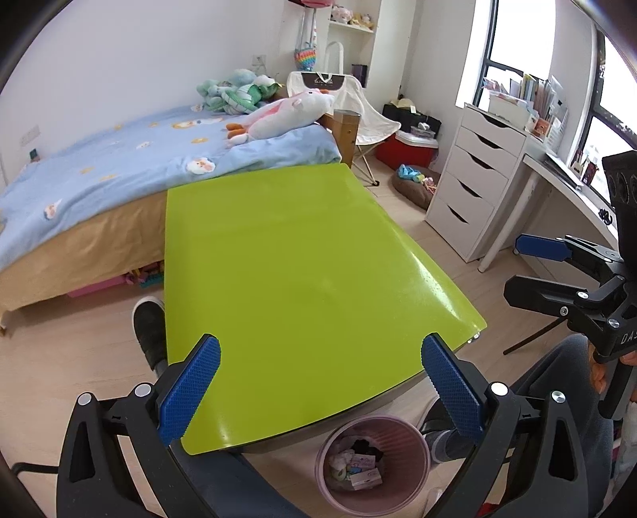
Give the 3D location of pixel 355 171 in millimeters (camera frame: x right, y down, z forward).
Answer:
(225, -657, 1536)

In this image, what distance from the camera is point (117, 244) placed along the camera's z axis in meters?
0.539

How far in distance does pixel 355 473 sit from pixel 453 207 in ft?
3.761

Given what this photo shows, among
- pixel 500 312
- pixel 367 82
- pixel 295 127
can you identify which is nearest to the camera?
pixel 295 127

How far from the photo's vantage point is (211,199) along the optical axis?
1.616 ft

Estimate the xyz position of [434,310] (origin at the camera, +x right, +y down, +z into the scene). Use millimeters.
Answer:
(176, 63, 351)

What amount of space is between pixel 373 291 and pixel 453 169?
0.963 metres

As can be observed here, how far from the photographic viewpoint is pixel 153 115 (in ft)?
3.488

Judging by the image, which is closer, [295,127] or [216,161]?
[216,161]

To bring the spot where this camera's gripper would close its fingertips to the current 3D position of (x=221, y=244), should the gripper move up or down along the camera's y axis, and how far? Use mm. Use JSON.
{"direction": "up", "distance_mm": 80}

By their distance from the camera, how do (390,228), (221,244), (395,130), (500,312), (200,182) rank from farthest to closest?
(395,130)
(500,312)
(200,182)
(390,228)
(221,244)

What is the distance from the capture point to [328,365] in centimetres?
27.7

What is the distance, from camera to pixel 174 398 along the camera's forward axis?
6.4 centimetres

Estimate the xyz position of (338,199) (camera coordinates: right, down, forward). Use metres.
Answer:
(0.038, -0.162, 0.541)

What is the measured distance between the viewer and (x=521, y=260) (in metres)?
1.155

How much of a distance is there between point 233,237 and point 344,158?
1.521 feet

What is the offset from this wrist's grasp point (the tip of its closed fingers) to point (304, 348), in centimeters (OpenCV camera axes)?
(-2.1, 6.1, 15.8)

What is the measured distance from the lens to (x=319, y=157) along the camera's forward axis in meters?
0.662

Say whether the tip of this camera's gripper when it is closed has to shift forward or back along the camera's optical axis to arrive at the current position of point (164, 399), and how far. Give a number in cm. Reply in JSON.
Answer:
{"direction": "back", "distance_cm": 6.9}

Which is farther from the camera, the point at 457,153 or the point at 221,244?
the point at 457,153

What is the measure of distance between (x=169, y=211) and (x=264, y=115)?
442 millimetres

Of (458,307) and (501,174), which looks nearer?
(458,307)

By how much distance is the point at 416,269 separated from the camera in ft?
1.347

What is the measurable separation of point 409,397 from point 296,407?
1.695ft

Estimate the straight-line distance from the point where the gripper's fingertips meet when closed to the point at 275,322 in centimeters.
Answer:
19.2

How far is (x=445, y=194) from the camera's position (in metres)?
1.067

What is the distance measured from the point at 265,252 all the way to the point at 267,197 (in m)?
0.179
